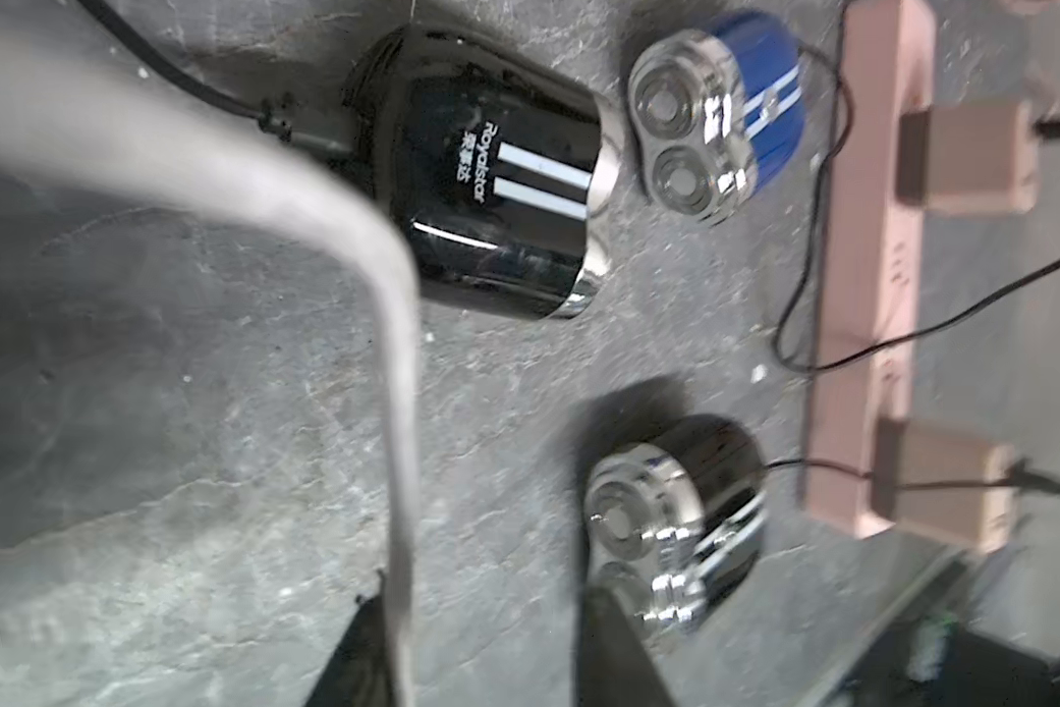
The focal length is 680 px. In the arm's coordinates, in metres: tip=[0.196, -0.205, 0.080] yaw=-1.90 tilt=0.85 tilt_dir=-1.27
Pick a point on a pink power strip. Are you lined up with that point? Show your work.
Pink power strip: pixel (875, 261)
Going straight down, the gripper lands at: (271, 509)
Error right in the image ≈ 0.265 m
Error up in the image ≈ 0.045 m
Image right, in the arm's axes = (cos(yaw), sin(yaw)) = (cos(-1.90), sin(-1.90)) = (-0.323, -0.946)
Image up, in the arm's axes = (-sin(yaw), cos(yaw)) = (0.946, -0.323)
Move = error right · image right + error up · image up = 0.265 · (-0.323, -0.946) + 0.045 · (0.946, -0.323) = (-0.043, -0.265) m
Target = tip + move = (0.196, -0.205) + (-0.043, -0.265) = (0.153, -0.470) m
Distance to move = √((-0.043)² + (-0.265)²) = 0.268 m
Lined up (within 0.02 m)? 0.268 ≥ 0.02, so no
